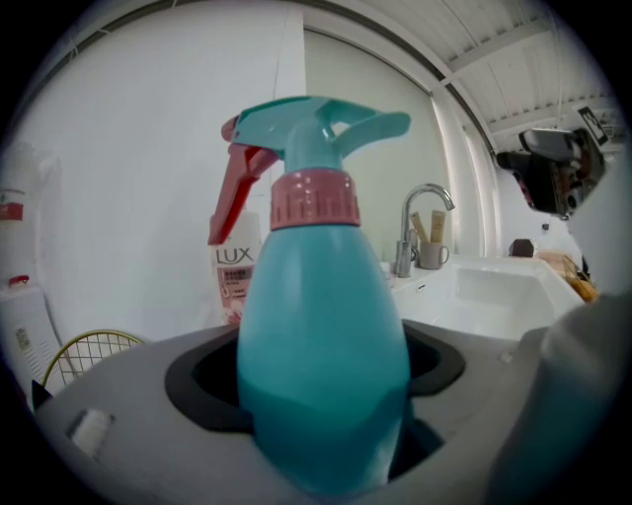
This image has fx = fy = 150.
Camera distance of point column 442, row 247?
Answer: 44 centimeters from the camera.
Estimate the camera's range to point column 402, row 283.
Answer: Looks like 36 centimeters.
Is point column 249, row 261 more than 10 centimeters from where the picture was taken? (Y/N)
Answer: Y.
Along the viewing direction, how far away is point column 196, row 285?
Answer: That's 26 centimeters.
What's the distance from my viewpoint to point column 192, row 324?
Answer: Its depth is about 26 centimeters.
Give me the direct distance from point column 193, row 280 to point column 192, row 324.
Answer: About 10 centimeters, straight-line.
